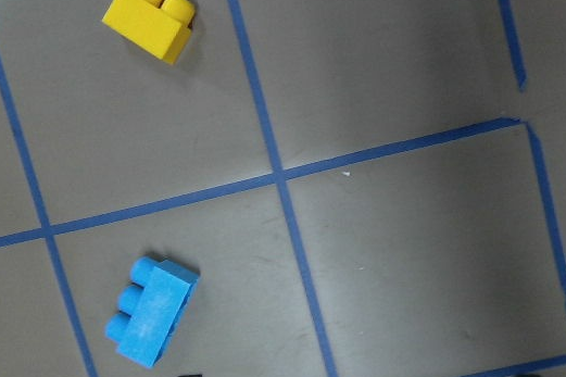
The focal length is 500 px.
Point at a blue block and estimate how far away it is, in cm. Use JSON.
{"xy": [151, 304], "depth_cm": 47.1}
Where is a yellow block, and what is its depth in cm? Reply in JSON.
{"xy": [159, 29], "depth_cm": 44.4}
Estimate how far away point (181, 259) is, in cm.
49.6
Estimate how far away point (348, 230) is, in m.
0.485
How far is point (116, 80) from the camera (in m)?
0.481
